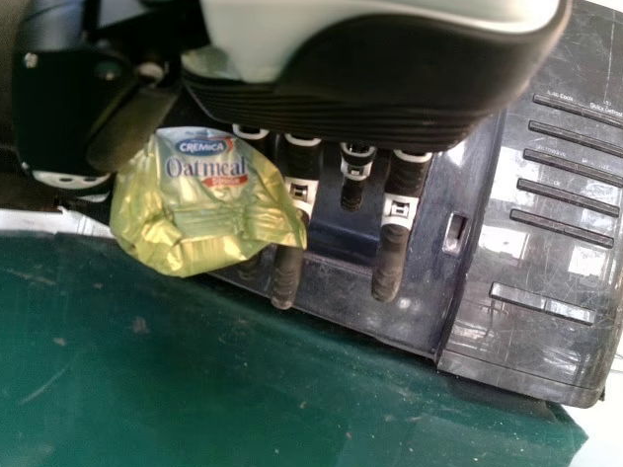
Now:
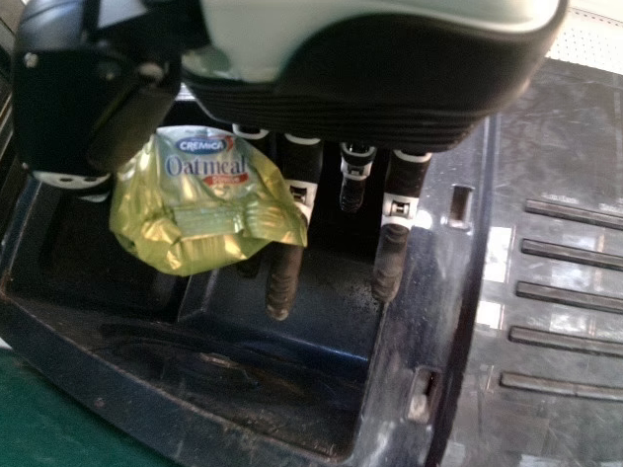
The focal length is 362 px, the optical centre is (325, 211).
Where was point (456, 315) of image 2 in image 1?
[482, 176]
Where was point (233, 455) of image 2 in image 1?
[311, 284]
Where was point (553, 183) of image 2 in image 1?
[555, 83]
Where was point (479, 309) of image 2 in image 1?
[498, 164]
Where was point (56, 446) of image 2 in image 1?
[163, 289]
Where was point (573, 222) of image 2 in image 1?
[568, 112]
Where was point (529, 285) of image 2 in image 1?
[534, 151]
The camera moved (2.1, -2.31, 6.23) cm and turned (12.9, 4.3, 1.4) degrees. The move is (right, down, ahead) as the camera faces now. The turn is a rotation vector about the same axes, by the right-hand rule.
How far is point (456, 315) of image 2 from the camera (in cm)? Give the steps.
In image 1: (482, 176)
Lens distortion: too large to triangulate
Depth ≈ 15.4 cm
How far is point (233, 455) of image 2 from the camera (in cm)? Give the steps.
In image 1: (311, 284)
Lens distortion: too large to triangulate
Depth ≈ 14.7 cm
